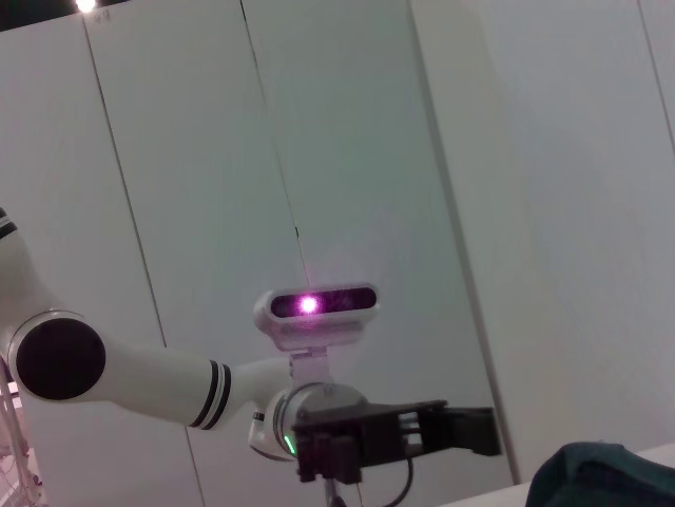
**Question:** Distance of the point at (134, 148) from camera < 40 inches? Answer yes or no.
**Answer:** No

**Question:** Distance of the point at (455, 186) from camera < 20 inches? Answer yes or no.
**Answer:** No

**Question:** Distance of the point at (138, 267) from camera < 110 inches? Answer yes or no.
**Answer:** Yes

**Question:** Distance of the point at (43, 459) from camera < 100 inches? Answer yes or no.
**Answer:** Yes

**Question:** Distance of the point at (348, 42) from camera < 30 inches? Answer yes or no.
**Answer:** No

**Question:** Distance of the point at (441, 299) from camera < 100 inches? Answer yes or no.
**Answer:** Yes

